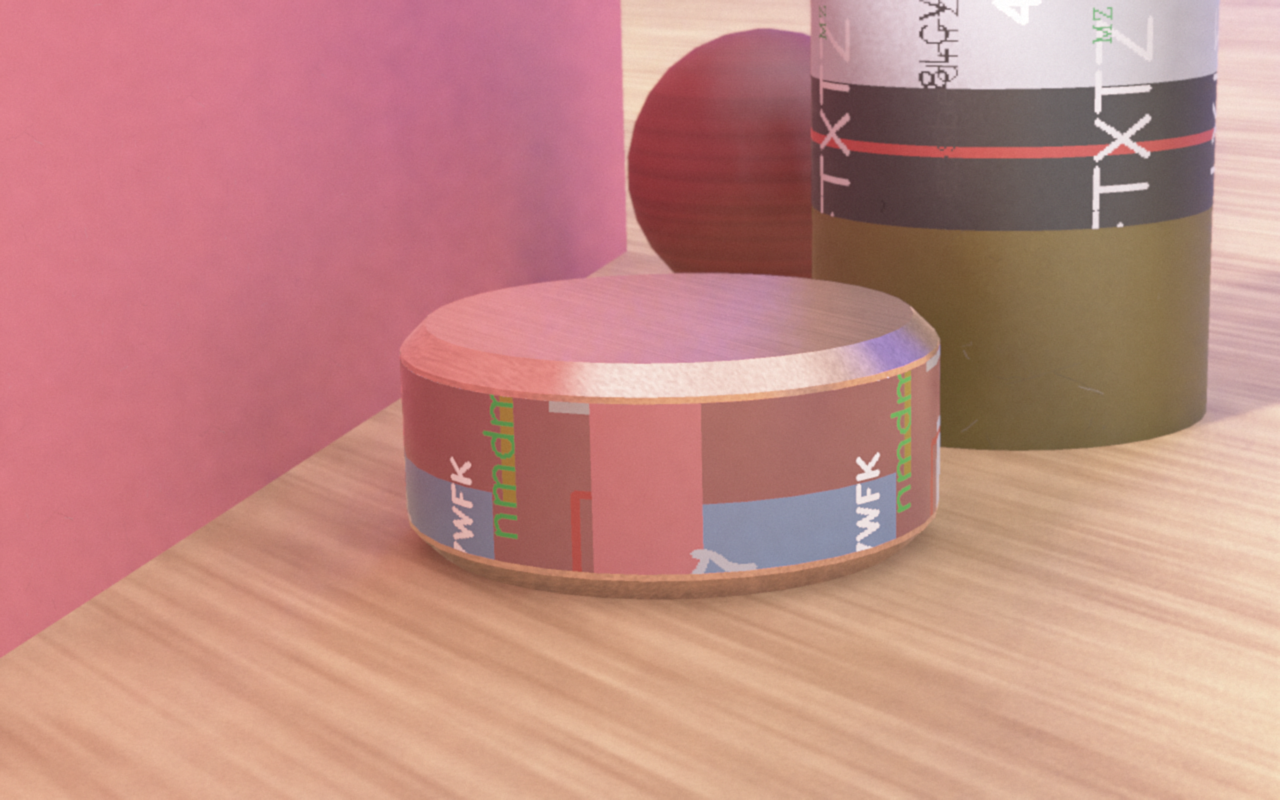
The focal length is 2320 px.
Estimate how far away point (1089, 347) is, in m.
0.415
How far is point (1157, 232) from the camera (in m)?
0.416
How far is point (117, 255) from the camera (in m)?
0.349
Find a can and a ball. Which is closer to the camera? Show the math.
Can: pixel (671, 433), depth ≈ 32.7 cm
Ball: pixel (728, 158), depth ≈ 52.8 cm
Depths: 32.7 < 52.8
Closer to the camera: can
